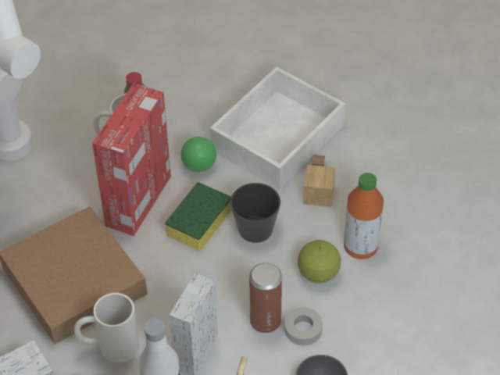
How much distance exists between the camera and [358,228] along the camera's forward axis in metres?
2.06

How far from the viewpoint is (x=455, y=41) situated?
2.48 meters

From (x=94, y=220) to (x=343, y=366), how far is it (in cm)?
51.3

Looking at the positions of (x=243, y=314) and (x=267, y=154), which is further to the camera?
(x=267, y=154)

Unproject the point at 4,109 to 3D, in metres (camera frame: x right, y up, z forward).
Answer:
(-0.447, 0.141, 2.195)

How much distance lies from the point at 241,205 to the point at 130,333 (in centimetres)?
34.2

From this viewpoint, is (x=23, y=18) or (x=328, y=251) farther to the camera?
(x=23, y=18)

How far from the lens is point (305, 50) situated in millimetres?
2468

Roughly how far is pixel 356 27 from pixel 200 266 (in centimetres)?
68.7

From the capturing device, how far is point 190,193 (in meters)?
2.17

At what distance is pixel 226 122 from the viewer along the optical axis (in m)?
2.28

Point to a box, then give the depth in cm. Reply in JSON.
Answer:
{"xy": [133, 158], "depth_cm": 204.0}

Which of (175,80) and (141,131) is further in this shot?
(175,80)

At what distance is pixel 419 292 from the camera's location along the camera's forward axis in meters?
2.08

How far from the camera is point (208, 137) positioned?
7.594 feet

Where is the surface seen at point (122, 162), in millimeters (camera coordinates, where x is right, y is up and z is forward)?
(-212, 42, 2008)

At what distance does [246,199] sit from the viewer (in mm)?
2154

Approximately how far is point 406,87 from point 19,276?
0.86 metres
